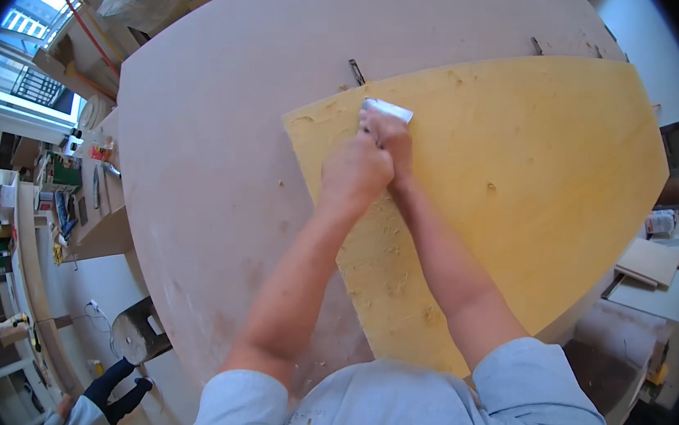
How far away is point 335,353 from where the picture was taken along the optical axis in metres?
0.472

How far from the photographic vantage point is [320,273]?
29.9 cm

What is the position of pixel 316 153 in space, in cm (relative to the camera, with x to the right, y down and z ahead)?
(-4.2, -11.0, 46.1)

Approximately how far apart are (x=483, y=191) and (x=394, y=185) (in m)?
0.220

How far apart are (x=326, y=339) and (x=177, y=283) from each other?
13.95 inches

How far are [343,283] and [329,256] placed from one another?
0.178 meters

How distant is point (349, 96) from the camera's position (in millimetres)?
465

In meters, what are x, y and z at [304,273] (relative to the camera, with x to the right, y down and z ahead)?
(-0.040, 0.070, 0.287)

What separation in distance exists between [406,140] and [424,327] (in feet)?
1.196

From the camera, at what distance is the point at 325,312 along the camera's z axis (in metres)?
0.475

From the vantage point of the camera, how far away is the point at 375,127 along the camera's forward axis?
38.9 centimetres

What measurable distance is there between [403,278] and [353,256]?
0.107 metres

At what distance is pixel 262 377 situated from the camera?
222 millimetres

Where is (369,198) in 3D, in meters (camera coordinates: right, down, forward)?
(0.038, -0.018, 0.318)

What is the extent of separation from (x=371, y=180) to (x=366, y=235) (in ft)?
0.532

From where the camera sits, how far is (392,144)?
38.0 centimetres

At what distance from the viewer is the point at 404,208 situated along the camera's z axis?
0.382 meters

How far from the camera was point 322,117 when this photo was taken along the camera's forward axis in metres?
0.460
